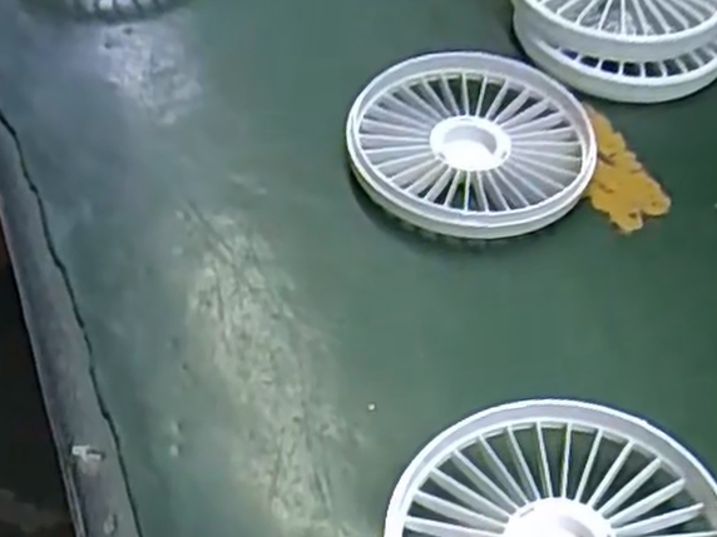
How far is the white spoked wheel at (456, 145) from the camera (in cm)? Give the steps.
Edges: (346, 145), (596, 145)
Actual size: about 9.3 cm
Size in the image = 596 - 346 = 250 px
Focal length: about 950 px
Depth = focal length * actual size / size in the image = 950 * 9.3 / 250 = 35.3 cm
